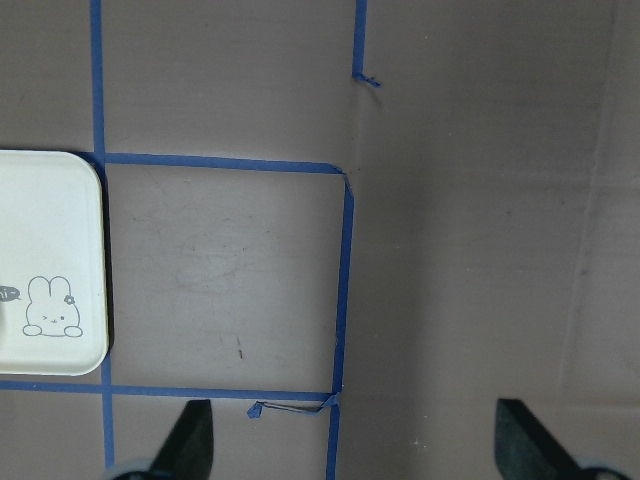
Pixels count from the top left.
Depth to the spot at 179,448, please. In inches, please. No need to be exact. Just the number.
5
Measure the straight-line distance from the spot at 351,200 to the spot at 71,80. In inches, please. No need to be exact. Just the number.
11
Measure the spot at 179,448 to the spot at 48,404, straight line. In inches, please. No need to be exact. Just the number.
18
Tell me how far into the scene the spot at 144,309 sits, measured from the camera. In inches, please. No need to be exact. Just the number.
18
